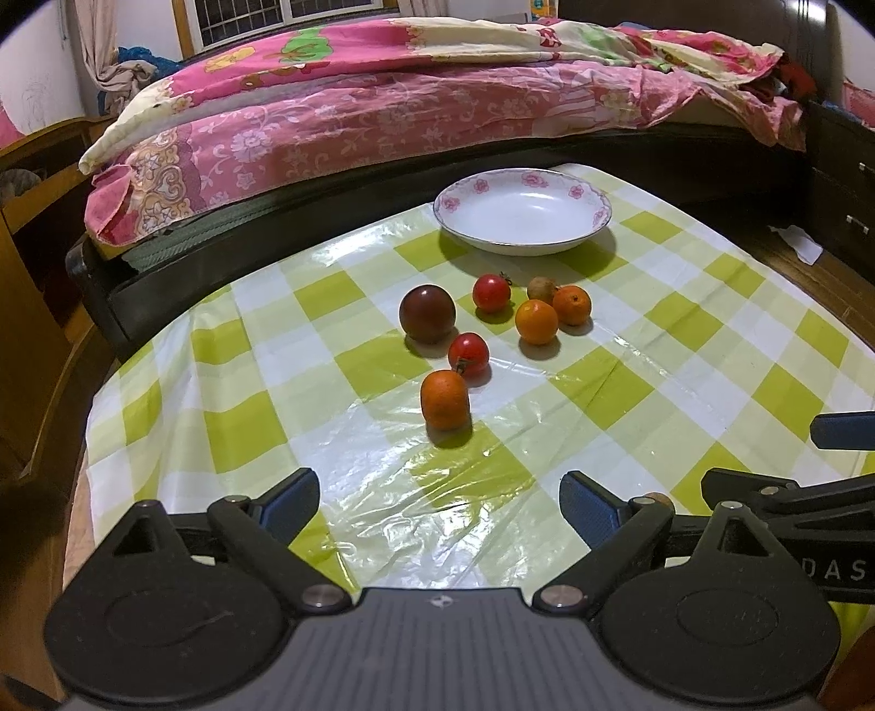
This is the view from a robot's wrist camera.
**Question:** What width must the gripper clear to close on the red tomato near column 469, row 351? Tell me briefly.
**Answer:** Best guess: 28 millimetres.

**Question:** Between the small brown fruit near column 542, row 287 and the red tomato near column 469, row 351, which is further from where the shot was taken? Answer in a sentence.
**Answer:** The small brown fruit sits farther back.

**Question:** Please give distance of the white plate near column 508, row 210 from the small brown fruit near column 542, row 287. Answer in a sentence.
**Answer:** It's about 165 millimetres.

